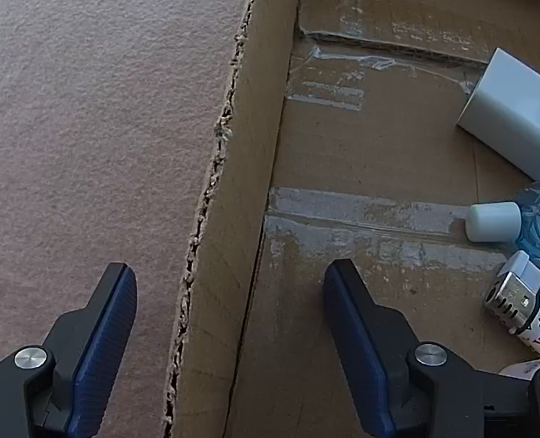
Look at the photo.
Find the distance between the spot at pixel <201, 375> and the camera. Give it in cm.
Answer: 8.2
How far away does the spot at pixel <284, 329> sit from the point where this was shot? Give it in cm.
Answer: 12.9
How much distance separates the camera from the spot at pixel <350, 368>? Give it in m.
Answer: 0.099
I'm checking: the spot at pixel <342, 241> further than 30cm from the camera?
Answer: no
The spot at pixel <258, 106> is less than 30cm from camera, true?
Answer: yes
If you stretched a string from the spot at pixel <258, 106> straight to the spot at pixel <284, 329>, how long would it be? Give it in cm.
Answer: 6.5
